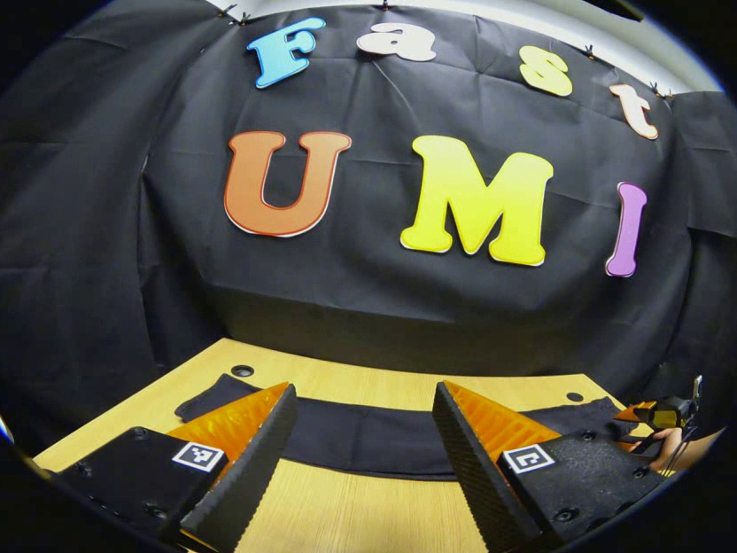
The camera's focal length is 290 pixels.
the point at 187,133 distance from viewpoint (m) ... 0.592
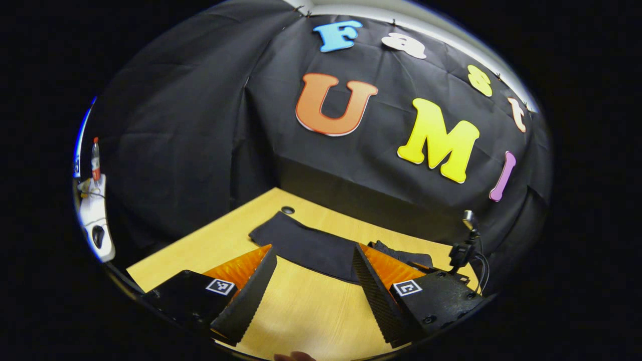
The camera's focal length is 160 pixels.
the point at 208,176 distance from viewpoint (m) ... 0.612
